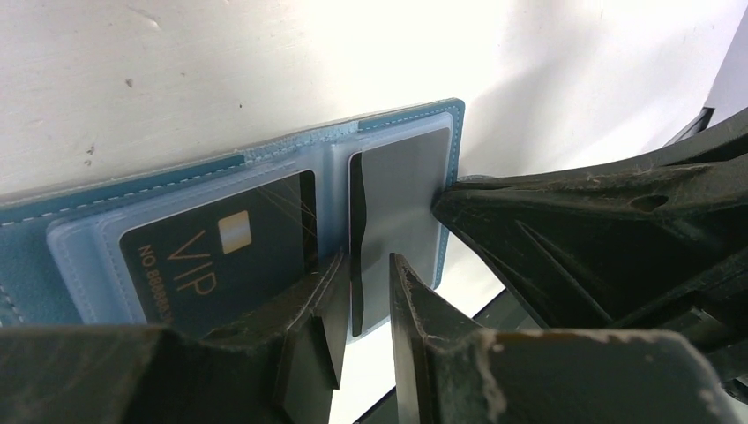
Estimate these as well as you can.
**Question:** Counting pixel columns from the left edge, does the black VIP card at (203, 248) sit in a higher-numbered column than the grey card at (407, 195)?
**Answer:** No

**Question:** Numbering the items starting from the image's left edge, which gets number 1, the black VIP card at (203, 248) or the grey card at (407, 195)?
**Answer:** The black VIP card

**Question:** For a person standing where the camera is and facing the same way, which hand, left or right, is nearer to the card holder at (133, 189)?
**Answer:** Left

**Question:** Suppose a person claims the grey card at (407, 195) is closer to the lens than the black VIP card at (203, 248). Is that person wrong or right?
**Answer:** Wrong

